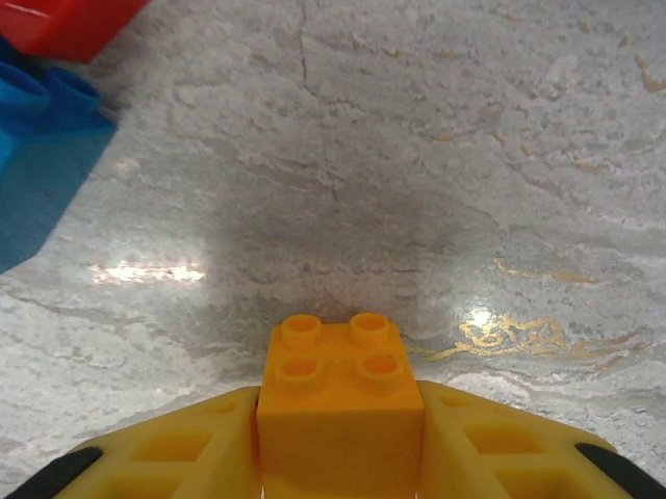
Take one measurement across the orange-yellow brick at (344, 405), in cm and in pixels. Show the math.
True size ≈ 3.2 cm
Opposite edges: (257, 405), (424, 405)
Size in pixels = 424 − 257 = 167 px
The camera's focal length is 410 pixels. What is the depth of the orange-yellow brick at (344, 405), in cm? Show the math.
Depth = focal length × true size ÷ size in pixels = 410 × 3.2 ÷ 167 = 7.9 cm
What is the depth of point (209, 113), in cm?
8.6
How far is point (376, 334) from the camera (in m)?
0.092
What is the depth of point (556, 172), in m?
0.093
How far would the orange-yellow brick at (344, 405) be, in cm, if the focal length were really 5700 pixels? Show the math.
Depth = focal length × true size ÷ size in pixels = 5700 × 3.2 ÷ 167 = 109.2 cm
